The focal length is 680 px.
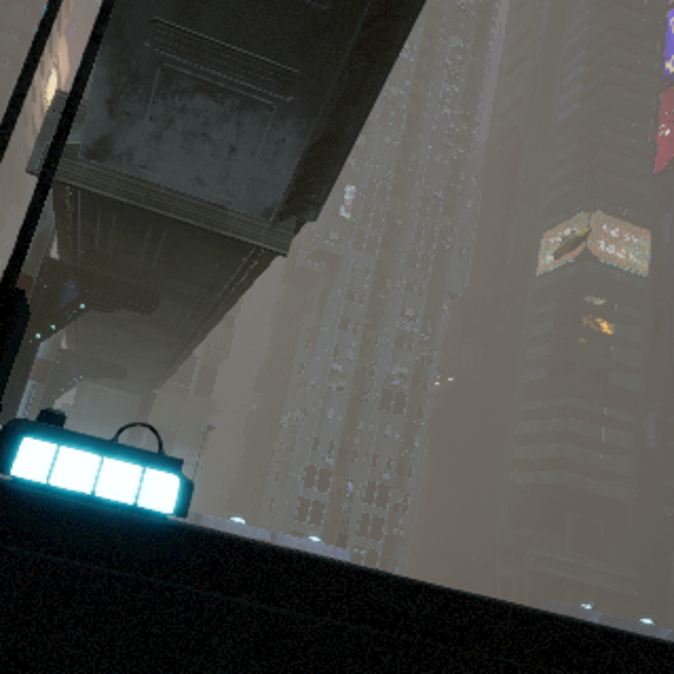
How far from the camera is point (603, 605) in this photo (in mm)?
71712

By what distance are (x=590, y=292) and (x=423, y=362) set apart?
2225 centimetres

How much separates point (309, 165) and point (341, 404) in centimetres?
5229

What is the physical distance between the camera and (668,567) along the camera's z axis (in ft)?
236

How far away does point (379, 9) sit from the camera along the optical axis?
11.4 m

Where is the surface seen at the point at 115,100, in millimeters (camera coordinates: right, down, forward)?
(-4241, -4495, 12365)

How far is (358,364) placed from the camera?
223 ft

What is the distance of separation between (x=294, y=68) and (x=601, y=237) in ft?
249

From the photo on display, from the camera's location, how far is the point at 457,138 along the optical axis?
3071 inches

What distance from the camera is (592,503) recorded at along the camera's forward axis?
73773 millimetres

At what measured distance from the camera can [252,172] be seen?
533 inches

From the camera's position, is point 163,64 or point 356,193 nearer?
point 163,64

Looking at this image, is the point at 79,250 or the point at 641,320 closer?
the point at 79,250

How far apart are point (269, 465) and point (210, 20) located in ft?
214

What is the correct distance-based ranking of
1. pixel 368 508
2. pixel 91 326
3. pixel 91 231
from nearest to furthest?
pixel 91 231 < pixel 91 326 < pixel 368 508

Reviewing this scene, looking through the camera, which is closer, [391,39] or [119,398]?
[391,39]

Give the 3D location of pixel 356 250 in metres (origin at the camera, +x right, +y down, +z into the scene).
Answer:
(1.54, -8.73, 68.69)

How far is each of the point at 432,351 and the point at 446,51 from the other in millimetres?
34372

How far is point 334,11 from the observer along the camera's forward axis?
37.9ft

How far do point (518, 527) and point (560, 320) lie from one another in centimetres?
2400

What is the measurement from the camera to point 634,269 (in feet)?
270

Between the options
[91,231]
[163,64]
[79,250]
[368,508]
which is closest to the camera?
[163,64]

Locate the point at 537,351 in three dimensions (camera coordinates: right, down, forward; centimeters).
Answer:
(2306, 171, 8349)
